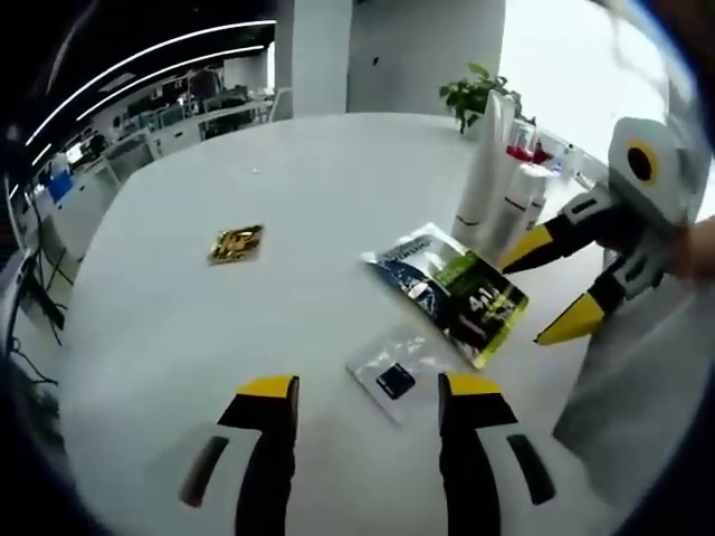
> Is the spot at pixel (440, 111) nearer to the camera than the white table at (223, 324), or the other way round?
white table at (223, 324)
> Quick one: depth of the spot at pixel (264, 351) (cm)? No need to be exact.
17
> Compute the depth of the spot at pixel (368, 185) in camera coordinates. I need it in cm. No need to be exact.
38
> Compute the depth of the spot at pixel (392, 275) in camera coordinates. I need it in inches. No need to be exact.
9
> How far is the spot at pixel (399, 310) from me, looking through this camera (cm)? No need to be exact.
21
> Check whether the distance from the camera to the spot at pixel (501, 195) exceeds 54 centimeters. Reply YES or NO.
NO
